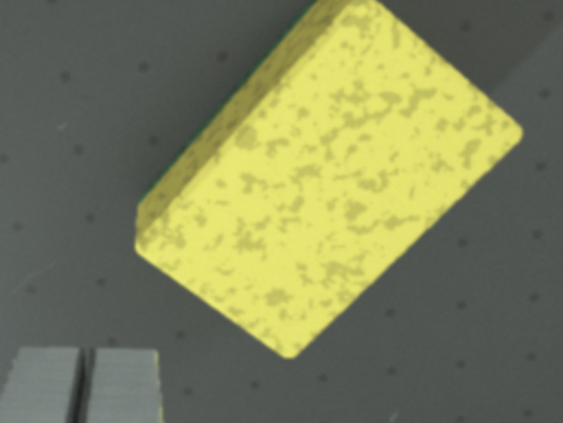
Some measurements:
camera proximity the sponge at (318, 169) vs the surface at (117, 283) = the sponge at (318, 169)
the surface at (388, 402) observed depth = 29.2 cm
the surface at (288, 389) z-depth = 28.2 cm
distance from camera to the surface at (500, 237) = 26.8 cm
